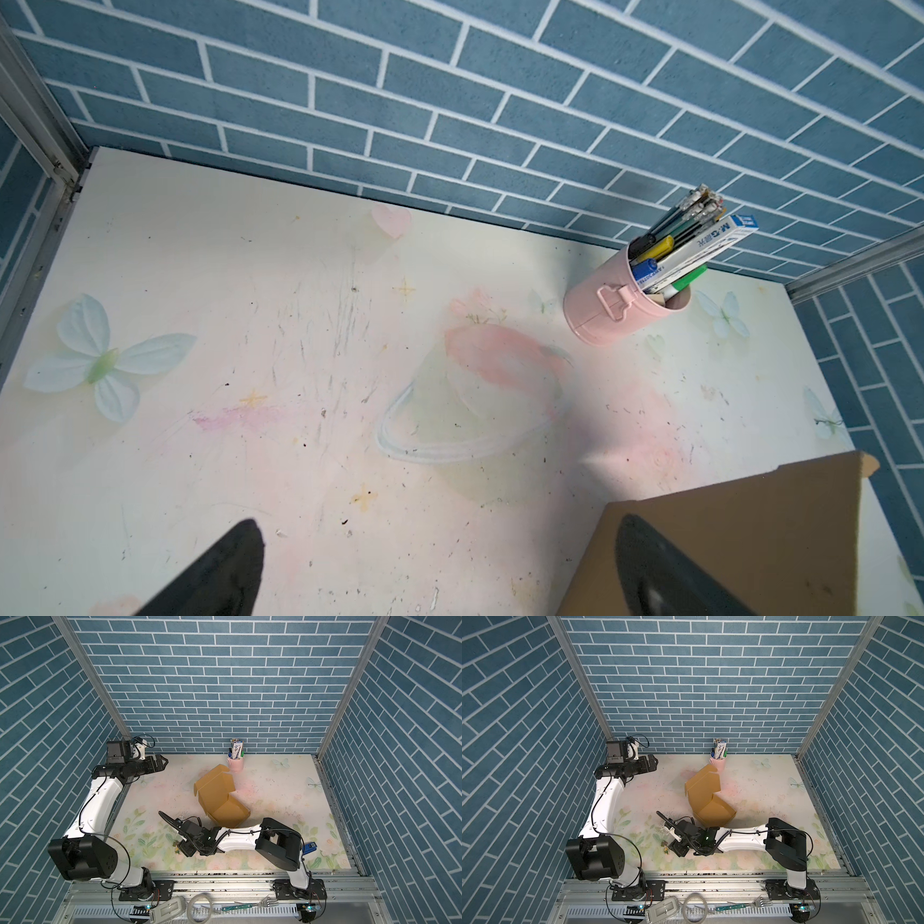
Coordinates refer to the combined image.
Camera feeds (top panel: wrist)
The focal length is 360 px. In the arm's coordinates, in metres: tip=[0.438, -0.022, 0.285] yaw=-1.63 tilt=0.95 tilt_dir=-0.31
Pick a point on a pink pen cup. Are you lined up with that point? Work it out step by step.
Pink pen cup: at (620, 305)
Going straight down, the gripper lands at: (331, 516)
Gap right in the image ≈ 0.304 m
Gap up in the image ≈ 0.208 m
Image right, in the arm's axes = (cos(yaw), sin(yaw)) = (cos(-1.63), sin(-1.63)) = (-0.059, -0.998)
Image up, in the arm's axes = (-sin(yaw), cos(yaw)) = (0.998, -0.059)
Move = gap right · image right + gap up · image up = 0.304 · (-0.059, -0.998) + 0.208 · (0.998, -0.059) = (0.190, -0.316) m
Target = tip + move = (0.438, -0.022) + (0.190, -0.316) = (0.628, -0.338) m
Distance to move = √(0.190² + (-0.316)²) = 0.369 m
Lined up (within 0.02 m)? 0.369 ≥ 0.02, so no
